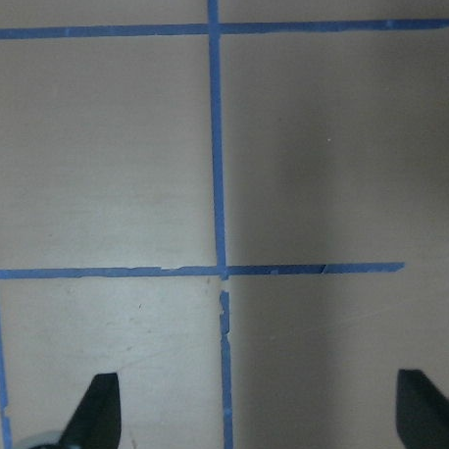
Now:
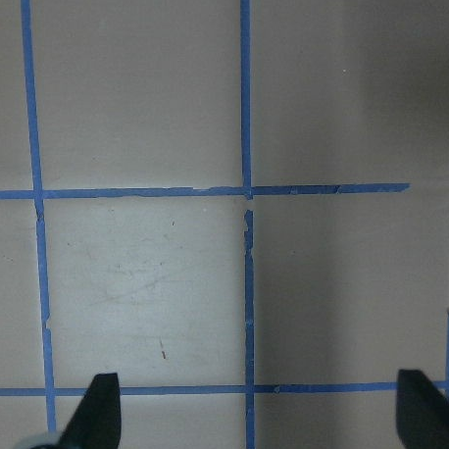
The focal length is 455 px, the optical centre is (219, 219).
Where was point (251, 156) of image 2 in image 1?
[226, 233]
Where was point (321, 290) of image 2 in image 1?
[304, 377]
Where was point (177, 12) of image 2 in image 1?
[141, 73]
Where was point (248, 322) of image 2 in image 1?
[226, 410]
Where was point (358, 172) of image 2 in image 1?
[346, 250]
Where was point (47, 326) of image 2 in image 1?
[6, 414]
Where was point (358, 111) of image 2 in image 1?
[346, 183]
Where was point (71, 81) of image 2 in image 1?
[22, 151]
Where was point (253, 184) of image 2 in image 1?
[228, 264]
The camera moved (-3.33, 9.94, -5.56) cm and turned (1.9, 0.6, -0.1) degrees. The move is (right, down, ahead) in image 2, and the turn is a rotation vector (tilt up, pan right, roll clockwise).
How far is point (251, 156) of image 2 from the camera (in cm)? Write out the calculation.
Same point in image 1: (226, 233)
Lens distortion: small
With the camera's turn undone = (226, 233) rotated by (-1.9, -0.6, 0.1) degrees = (221, 248)
Disparity in y = 248 − 156 = 92 px
Pixels from centre = 248 − 219 = 29 px
Depth = (focal length × move down − pixels from centre × move ahead) / disparity = (455 × 9.94 − 29 × (-5.56)) / 92 = (4522.7 − (-161.24)) / 92 = 4683.94 / 92 = 50.9 cm
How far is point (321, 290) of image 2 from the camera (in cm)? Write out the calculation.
Same point in image 1: (304, 377)
Lens distortion: small
With the camera's turn undone = (304, 377) rotated by (-1.9, -0.6, 0.1) degrees = (300, 394)
Disparity in y = 394 − 290 = 104 px
Pixels from centre = 394 − 219 = 175 px
Depth = (focal length × move down − pixels from centre × move ahead) / disparity = (455 × 9.94 − 175 × (-5.56)) / 104 = (4522.7 − (-973)) / 104 = 5495.7 / 104 = 52.8 cm
